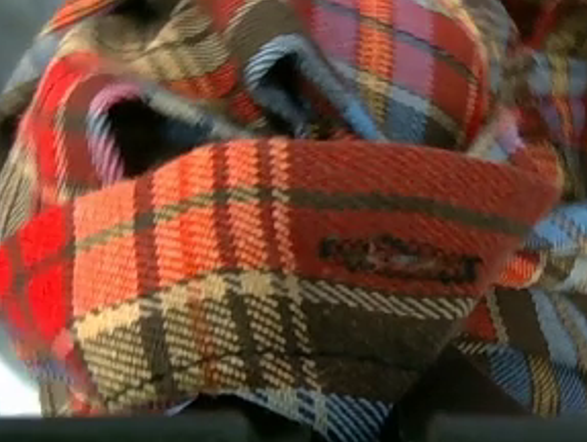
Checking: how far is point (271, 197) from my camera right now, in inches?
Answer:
3.1 in
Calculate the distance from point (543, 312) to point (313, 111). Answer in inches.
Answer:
2.0 in
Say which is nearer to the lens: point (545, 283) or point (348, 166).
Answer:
point (348, 166)
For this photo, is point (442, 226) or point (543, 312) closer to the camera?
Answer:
point (442, 226)
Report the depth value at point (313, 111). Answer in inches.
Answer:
3.8 in
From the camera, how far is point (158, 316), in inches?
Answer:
3.1 in
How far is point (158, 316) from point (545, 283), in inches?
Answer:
2.6 in
